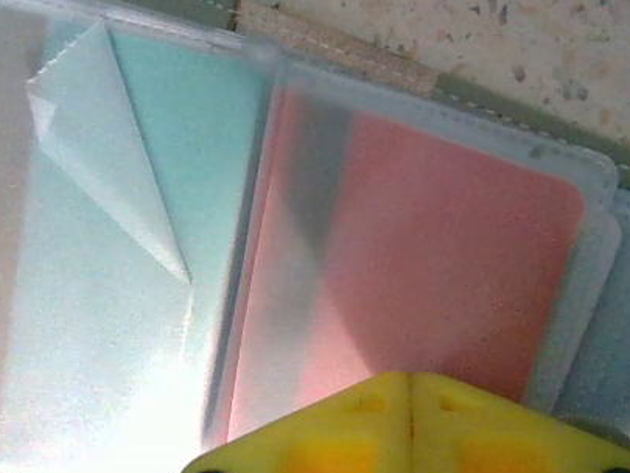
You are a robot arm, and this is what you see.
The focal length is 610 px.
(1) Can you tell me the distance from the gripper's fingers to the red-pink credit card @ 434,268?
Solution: 2.2 cm
